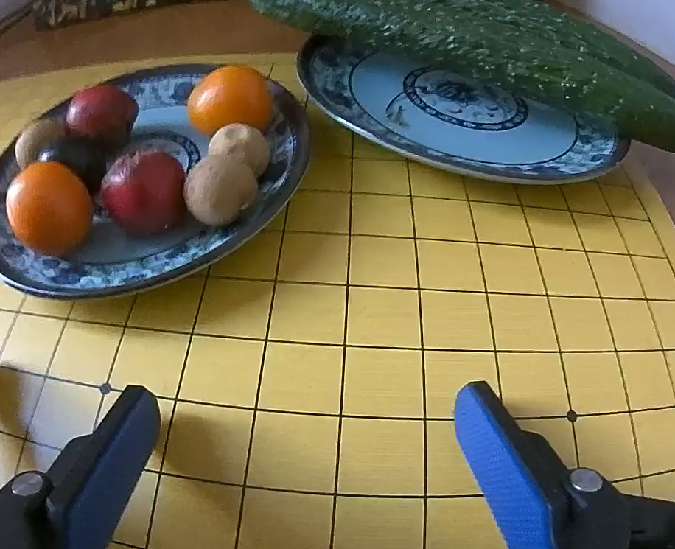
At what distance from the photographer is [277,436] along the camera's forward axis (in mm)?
119

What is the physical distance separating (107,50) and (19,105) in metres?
0.09

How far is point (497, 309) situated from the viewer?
0.15m

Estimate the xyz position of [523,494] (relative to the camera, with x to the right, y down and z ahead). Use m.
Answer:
(0.035, 0.040, 0.072)

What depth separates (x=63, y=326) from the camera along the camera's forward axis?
5.32 inches

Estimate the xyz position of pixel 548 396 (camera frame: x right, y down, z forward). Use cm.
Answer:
(6.6, 3.8, 12.7)

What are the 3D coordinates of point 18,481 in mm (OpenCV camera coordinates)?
(-57, 38, 61)

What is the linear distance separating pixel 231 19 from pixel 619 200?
0.980 feet

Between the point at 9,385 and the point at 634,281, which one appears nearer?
the point at 9,385

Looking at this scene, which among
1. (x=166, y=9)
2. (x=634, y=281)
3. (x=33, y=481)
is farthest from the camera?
(x=166, y=9)

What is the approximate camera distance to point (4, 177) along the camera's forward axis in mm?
165

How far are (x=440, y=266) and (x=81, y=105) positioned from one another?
164 mm

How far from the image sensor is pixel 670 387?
0.418 ft

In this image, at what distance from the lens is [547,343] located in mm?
139

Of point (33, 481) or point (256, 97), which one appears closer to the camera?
point (33, 481)

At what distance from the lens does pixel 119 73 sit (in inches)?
9.73

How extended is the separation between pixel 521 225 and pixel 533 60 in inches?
3.05

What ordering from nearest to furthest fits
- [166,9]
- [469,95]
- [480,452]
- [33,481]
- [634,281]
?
[33,481] < [480,452] < [634,281] < [469,95] < [166,9]

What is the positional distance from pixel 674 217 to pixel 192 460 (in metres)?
0.24

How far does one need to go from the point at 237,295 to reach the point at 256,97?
0.08 m

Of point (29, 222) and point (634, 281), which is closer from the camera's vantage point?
point (29, 222)

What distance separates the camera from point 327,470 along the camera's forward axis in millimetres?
113

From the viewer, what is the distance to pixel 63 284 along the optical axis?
13.4 cm
